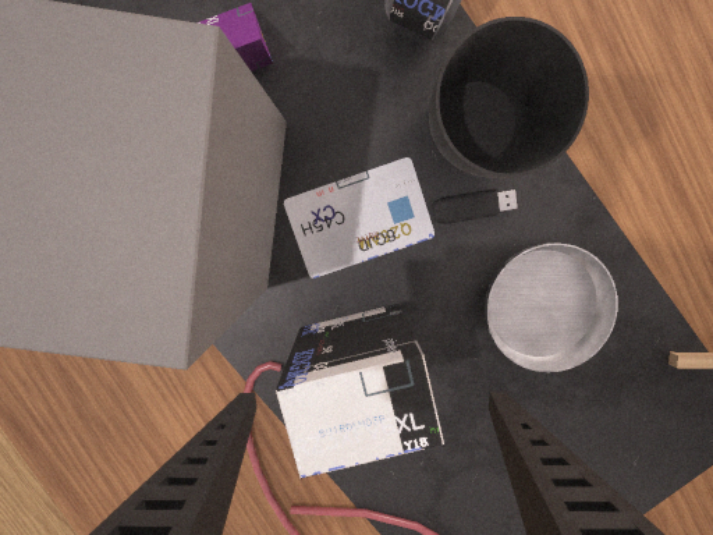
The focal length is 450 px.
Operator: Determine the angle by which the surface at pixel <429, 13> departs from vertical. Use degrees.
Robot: 19°.
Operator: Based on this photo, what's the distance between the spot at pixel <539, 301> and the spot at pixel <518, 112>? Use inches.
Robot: 4.8 inches.
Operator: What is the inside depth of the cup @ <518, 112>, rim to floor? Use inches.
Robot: 2.5 inches.
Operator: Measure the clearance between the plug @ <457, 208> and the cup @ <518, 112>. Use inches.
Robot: 0.5 inches.
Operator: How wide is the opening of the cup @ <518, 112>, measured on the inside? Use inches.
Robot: 2.8 inches.
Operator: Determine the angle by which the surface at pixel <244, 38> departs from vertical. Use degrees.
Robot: 45°.
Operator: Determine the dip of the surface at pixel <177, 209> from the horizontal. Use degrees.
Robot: 0°.
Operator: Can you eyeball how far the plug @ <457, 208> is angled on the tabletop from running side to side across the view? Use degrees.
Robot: 9°.
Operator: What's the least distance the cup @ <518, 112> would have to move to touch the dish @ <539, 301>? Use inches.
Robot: 2.0 inches.
